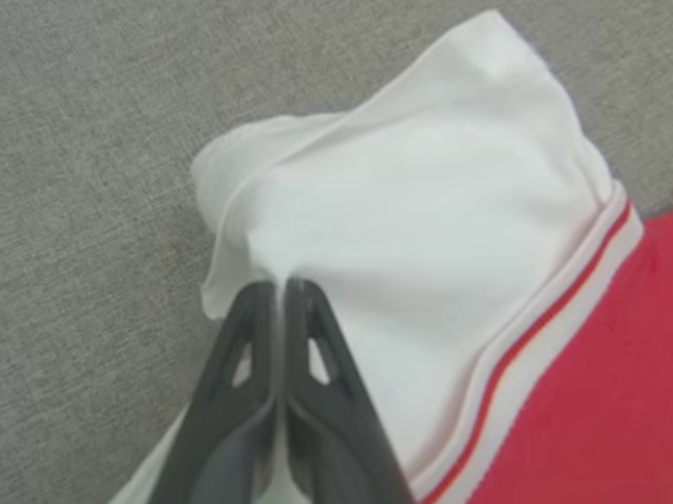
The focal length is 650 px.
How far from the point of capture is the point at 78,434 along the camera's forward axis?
15.0 cm

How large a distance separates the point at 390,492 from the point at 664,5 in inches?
9.11

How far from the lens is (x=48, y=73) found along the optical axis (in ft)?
0.600

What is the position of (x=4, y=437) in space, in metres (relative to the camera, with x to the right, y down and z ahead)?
(-0.079, 0.044, 0.145)

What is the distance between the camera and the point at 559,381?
0.581ft

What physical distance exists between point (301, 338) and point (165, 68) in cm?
13.1

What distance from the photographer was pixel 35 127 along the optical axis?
17.5 cm

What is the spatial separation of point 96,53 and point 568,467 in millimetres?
176

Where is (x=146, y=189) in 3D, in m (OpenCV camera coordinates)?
(-0.053, -0.018, 0.175)

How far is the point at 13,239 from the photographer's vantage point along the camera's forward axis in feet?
0.533

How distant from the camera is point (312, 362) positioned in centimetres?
9.0

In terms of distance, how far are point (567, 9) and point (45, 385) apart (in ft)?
0.671

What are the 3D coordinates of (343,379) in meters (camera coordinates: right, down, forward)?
(0.001, 0.017, 0.086)

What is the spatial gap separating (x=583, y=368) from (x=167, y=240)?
11.7 cm

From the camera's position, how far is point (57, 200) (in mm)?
169

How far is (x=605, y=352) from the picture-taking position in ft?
0.607

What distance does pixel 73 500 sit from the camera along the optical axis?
0.474 ft

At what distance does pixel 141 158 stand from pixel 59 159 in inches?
0.90
